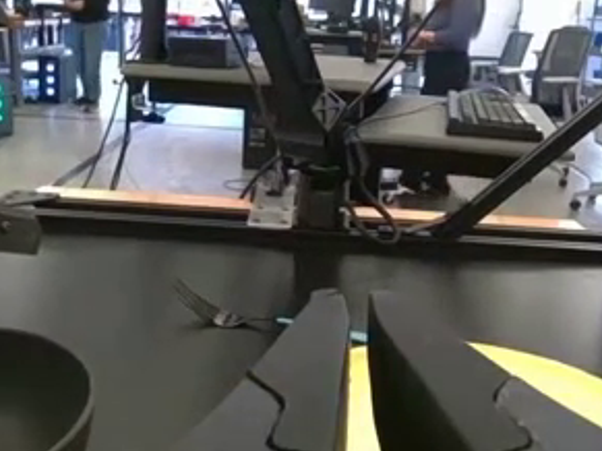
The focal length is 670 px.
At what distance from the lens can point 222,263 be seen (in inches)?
26.66

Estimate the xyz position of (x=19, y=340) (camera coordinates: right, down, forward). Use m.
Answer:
(-0.157, 0.064, 0.373)

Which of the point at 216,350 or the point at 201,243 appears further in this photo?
the point at 201,243

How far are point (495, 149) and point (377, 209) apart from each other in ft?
1.111

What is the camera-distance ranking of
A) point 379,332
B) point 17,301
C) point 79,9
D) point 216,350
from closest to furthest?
point 379,332 → point 216,350 → point 17,301 → point 79,9

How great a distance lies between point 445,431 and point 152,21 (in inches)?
48.02

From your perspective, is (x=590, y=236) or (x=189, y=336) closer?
(x=189, y=336)

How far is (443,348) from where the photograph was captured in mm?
82

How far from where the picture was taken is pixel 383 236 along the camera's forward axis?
2.452 ft

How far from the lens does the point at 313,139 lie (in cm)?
72.1

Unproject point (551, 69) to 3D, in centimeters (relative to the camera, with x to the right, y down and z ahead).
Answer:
(149.0, -93.2, 396.1)

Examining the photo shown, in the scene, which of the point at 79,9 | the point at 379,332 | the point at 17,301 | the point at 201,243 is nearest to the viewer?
the point at 379,332

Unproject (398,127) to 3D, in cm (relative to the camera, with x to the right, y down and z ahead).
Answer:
(16.3, -16.5, 112.3)

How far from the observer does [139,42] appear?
120.1 cm

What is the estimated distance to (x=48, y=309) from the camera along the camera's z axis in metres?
0.564

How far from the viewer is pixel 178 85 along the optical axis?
114.9 cm

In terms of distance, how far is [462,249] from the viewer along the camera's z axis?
0.743 m

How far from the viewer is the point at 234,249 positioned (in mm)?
717

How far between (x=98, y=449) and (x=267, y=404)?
36.5cm

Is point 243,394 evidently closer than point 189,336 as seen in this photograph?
Yes

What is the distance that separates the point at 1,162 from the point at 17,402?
3608 mm

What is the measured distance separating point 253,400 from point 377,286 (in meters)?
0.576

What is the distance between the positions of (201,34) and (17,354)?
2.870 feet
